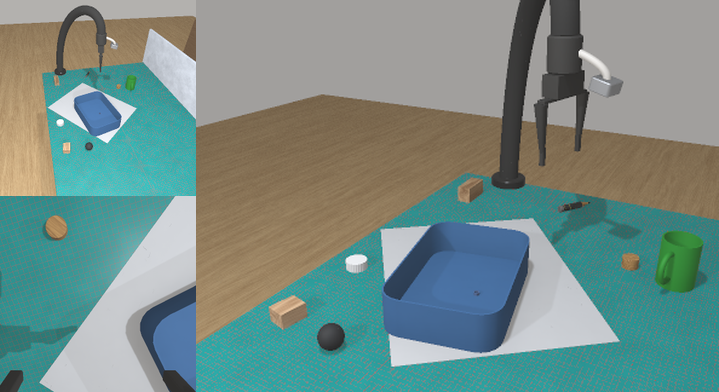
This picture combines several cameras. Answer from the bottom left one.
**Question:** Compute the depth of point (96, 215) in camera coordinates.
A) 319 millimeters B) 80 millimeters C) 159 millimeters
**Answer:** A)

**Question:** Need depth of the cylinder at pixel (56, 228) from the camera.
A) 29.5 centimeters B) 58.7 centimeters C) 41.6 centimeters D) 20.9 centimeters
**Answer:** A)

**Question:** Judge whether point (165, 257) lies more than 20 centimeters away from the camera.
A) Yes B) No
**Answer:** A)

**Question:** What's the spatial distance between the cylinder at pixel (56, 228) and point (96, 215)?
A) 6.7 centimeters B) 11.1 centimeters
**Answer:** A)

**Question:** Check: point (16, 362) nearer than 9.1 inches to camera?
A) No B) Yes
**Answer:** A)

